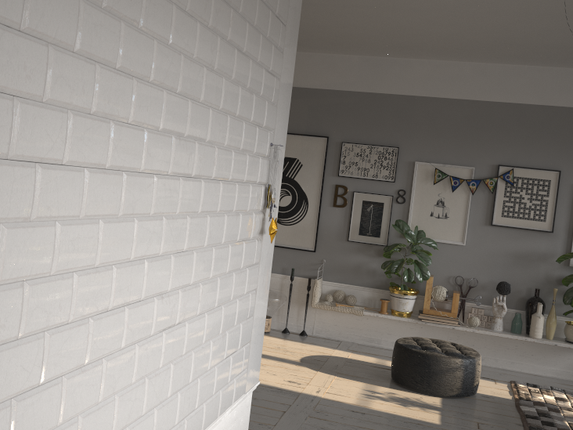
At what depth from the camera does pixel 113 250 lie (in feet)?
5.65

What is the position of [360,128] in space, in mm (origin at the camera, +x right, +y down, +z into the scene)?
(775, -906, 7301)

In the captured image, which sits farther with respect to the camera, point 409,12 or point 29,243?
point 409,12

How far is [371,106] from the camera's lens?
7272mm

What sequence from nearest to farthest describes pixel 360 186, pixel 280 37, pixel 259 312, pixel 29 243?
1. pixel 29 243
2. pixel 280 37
3. pixel 259 312
4. pixel 360 186

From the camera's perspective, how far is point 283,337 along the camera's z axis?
719 centimetres

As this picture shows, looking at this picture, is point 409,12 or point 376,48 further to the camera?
point 376,48

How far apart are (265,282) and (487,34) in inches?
141

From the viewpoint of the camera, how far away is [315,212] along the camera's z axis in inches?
291

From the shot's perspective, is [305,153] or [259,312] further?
[305,153]

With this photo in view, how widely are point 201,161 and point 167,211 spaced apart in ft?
0.92

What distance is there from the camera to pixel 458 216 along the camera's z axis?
707 cm

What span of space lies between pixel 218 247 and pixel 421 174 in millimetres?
4900

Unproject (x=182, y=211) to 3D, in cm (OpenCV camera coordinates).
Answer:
(-32, -1, 215)

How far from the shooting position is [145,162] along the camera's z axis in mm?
1847

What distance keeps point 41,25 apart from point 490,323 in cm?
630

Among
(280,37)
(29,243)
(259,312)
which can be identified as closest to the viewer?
(29,243)

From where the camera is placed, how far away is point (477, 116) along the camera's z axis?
277 inches

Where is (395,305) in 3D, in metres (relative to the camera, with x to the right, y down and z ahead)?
(1.08, 0.90, 6.96)

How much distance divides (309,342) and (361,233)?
125 cm

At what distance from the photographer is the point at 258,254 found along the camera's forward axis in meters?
3.11

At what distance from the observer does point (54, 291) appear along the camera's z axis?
1.48m

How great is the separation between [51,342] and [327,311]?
6.04 metres
